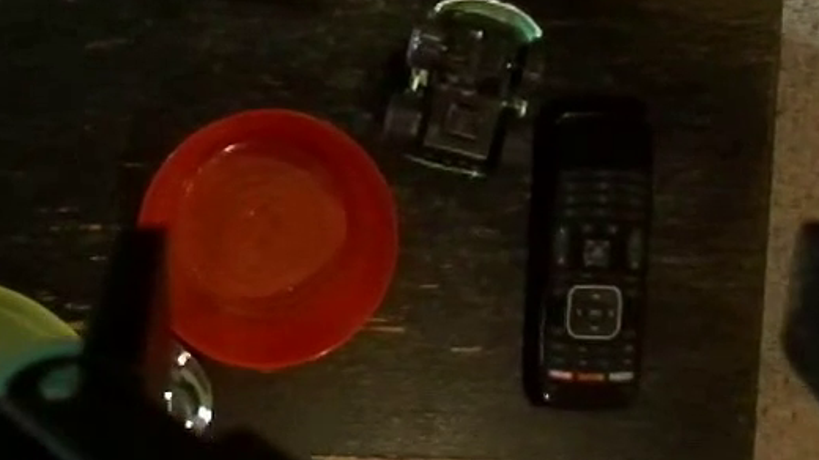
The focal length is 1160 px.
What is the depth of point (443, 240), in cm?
57.8
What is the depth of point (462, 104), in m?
0.541
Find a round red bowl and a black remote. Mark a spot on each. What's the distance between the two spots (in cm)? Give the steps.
Round red bowl: at (270, 197), depth ≈ 57.0 cm
Black remote: at (592, 131), depth ≈ 56.3 cm
Difference in the image plane ≈ 16.1 cm
Depth difference = 57.0 − 56.3 = 0.7 cm
Total distance = √(difference in the image plane² + depth difference²) = √(16.1² + 0.7²) = 16.1 cm
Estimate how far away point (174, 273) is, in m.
0.565
